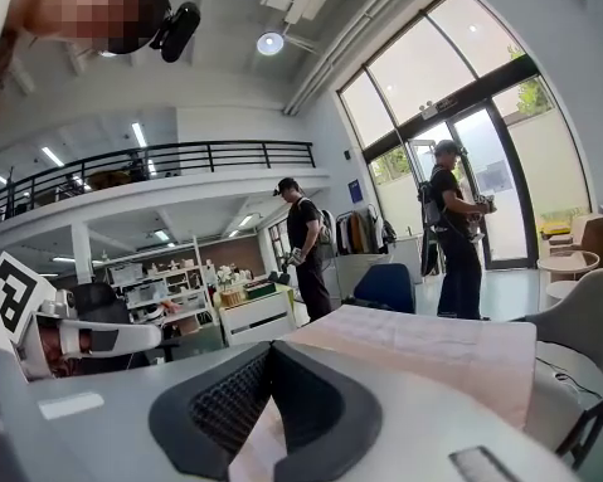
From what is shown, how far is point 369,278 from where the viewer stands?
1265mm

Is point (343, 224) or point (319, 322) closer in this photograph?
point (319, 322)

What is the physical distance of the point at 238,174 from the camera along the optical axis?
3.453 m

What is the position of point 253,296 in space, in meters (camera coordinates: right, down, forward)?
(-0.386, 0.455, 1.478)

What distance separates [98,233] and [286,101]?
6.256 metres

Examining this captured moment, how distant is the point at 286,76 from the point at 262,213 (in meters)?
4.185

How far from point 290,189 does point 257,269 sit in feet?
19.406

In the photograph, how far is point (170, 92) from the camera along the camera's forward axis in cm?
313.5

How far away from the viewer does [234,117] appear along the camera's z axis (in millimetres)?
4045

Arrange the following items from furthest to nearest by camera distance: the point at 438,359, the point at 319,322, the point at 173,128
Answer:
1. the point at 173,128
2. the point at 319,322
3. the point at 438,359

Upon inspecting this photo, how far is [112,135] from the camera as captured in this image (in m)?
3.609

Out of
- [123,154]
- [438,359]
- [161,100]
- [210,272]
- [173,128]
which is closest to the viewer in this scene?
[438,359]

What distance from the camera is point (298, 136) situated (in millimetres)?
4817

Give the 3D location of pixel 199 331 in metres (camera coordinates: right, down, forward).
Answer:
(-2.009, 1.830, 3.229)

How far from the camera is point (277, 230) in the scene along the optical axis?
7.200m

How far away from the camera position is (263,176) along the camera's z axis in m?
3.724

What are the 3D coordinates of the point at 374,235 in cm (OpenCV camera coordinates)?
(133.8, -9.7, 343.2)

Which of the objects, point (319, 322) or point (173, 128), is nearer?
point (319, 322)

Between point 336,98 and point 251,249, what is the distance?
597.6 cm

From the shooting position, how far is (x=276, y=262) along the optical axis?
733.4 cm

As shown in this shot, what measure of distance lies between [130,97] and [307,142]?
4480mm

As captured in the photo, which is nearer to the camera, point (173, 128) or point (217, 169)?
point (217, 169)

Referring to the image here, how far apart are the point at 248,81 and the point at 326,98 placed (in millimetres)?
2162
